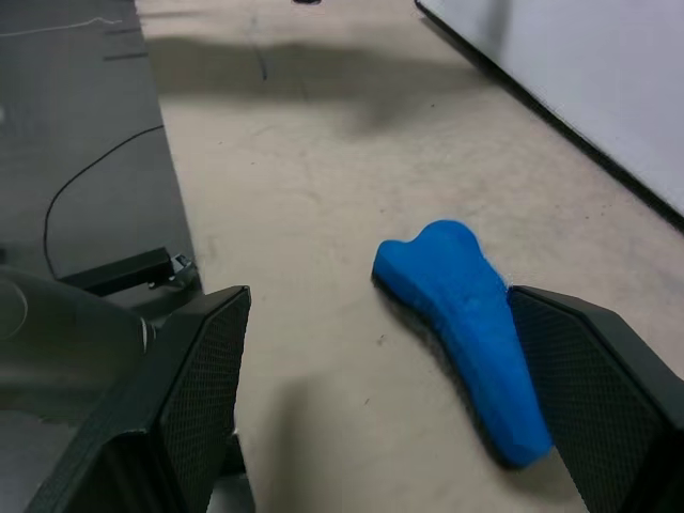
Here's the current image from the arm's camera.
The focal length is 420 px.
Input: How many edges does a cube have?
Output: Twelve edges.
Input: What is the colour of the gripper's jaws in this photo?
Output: Black.
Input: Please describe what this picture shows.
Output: The picture shows a blue, bone-shaped object lying on a beige surface near the jaws of a gripper, with part of a flat white object in the upper right corner.
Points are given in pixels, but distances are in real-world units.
Input: Estimate the distance that separates the spot at (193, 374) and the spot at (619, 34). A rough figure will do.
Output: 22 cm
Input: Is the spot at (464, 326) less than 20 cm from the camera? Return a boolean.
Output: true
